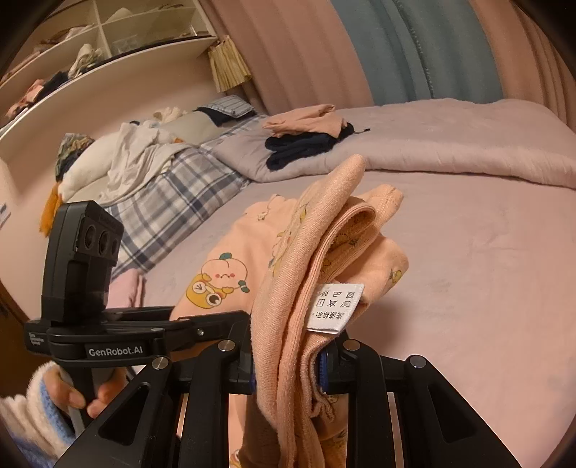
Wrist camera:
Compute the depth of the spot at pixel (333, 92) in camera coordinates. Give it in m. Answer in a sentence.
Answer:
The camera sees the spot at pixel (333, 92) at a depth of 0.870 m.
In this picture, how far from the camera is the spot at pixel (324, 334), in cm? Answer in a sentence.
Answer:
The range from the camera to the spot at pixel (324, 334) is 7.3 cm.
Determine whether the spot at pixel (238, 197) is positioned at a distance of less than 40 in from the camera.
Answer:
Yes.
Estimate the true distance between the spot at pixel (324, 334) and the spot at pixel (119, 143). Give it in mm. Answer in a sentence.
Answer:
The distance separating the spot at pixel (324, 334) and the spot at pixel (119, 143) is roughly 904 mm.
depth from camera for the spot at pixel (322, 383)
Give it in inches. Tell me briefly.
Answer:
The spot at pixel (322, 383) sits 2.7 in from the camera.
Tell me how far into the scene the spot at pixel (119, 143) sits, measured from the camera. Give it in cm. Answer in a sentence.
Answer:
The camera is separated from the spot at pixel (119, 143) by 57.4 cm.
